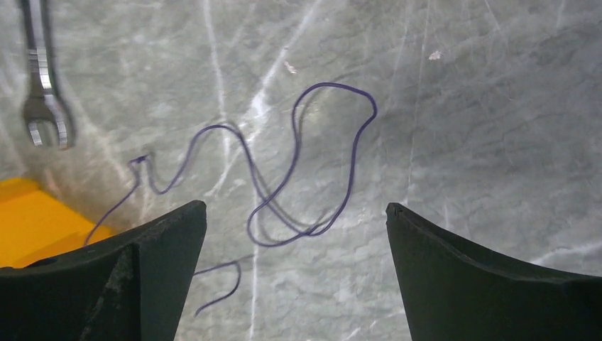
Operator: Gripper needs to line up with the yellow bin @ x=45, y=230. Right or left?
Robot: left
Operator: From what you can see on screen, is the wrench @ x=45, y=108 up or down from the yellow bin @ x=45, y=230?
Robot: up
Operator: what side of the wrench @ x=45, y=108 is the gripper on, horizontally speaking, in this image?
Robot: right
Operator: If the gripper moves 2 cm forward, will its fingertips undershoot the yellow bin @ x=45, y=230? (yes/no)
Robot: yes
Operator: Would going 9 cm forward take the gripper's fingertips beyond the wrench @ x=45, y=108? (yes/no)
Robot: no
